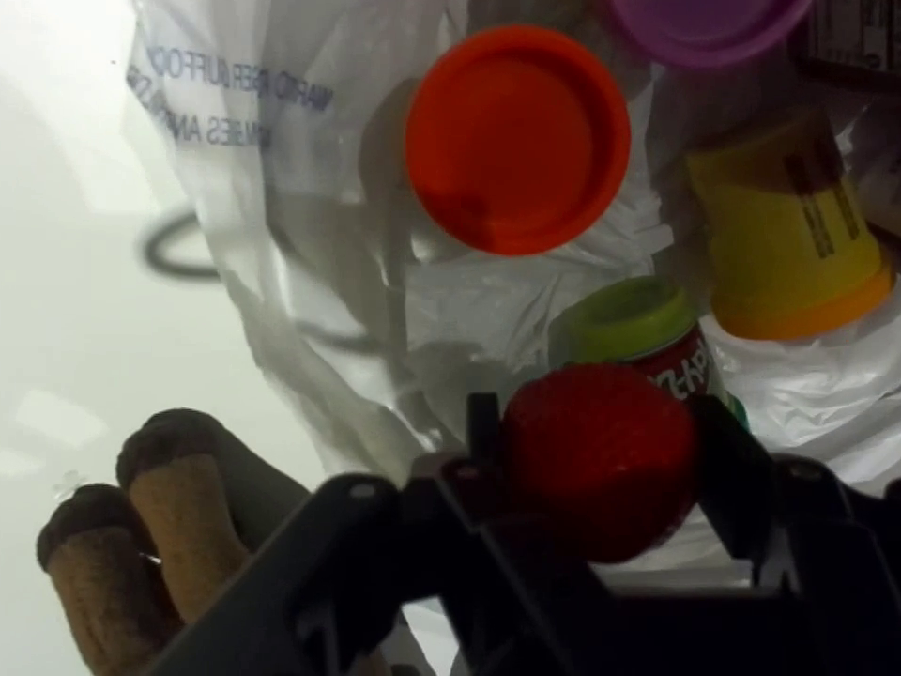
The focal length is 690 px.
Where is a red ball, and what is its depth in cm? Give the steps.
Pixel: (598, 430)
Edge pixels: (598, 364), (602, 561)
Span in the image = √((602 − 598)² + (561 − 364)²) = 197 px
Physical span ≈ 4.2 cm
Depth = focal length × physical span / span in the image = 690 × 4.2 / 197 = 14.7 cm
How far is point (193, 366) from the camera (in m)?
0.239
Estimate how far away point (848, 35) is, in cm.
17.0
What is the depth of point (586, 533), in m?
0.139
